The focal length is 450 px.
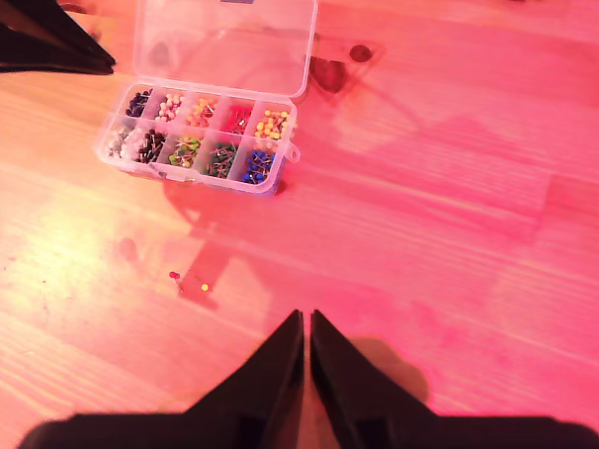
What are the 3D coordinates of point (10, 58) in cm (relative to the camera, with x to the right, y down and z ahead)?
(-14.0, -8.0, 21.7)

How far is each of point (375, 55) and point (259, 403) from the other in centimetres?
26.7

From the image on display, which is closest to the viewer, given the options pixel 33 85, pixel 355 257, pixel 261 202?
pixel 355 257

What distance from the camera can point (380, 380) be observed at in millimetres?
90

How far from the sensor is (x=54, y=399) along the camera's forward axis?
0.844ft

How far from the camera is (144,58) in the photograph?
34.1cm

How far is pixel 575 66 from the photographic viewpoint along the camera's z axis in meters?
0.266

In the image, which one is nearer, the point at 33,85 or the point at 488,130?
the point at 488,130

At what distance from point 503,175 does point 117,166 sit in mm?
242

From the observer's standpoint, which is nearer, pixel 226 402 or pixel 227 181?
pixel 226 402

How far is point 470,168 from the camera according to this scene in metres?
0.257

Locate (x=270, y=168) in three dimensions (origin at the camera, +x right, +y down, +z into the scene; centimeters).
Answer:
(-1.8, -3.4, 27.6)

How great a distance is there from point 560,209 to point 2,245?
1.140 feet

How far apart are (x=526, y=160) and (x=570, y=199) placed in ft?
0.101

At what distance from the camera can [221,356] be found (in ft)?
0.811

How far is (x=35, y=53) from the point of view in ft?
0.750

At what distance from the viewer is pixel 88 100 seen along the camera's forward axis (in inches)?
13.29

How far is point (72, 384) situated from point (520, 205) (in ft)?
0.890

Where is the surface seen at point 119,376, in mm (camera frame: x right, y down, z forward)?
(-103, 86, 255)

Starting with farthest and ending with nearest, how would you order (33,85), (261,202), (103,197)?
(33,85) → (103,197) → (261,202)

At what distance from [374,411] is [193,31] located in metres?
0.330

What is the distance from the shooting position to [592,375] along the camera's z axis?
0.208 metres

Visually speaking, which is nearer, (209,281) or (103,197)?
(209,281)
